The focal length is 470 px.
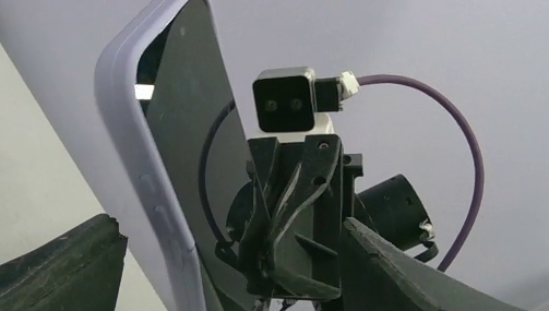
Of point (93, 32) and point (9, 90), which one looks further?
point (93, 32)

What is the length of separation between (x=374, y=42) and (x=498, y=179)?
0.318 meters

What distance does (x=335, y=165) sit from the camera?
0.983 ft

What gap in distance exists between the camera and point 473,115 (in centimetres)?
82.7

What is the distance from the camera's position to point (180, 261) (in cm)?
14.8

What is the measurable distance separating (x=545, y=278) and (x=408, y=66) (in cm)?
44.5

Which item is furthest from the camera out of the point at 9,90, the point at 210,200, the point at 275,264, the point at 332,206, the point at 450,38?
the point at 450,38

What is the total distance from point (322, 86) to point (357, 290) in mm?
238

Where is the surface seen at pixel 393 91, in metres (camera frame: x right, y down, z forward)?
(0.201, -0.109, 0.824)

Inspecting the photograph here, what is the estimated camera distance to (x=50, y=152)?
2.416 feet

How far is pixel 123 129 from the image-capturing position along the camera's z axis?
0.396 ft

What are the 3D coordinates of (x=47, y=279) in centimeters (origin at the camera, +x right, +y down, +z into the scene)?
(-4.5, 2.5, 9.0)

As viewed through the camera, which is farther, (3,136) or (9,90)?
(9,90)

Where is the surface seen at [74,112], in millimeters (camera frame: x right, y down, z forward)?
(-365, -78, 841)

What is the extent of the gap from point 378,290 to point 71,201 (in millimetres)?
698

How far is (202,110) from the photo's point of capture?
16.1 centimetres

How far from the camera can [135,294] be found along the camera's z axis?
2.394ft

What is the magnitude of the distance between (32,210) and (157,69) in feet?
1.872

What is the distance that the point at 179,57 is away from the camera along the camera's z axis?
0.145m

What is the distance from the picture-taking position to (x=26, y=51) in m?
0.844

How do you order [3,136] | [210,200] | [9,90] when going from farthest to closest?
[9,90]
[3,136]
[210,200]

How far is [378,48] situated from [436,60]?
99 mm

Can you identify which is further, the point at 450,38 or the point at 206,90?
the point at 450,38
